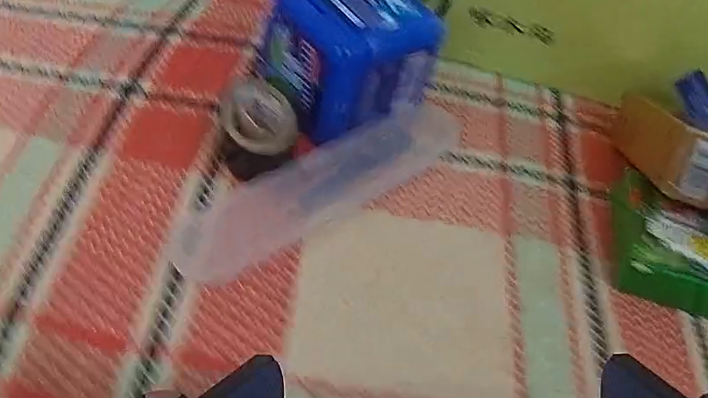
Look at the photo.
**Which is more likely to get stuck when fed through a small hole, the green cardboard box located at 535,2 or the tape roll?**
the green cardboard box

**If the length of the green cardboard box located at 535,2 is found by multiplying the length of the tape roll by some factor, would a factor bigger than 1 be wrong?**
no

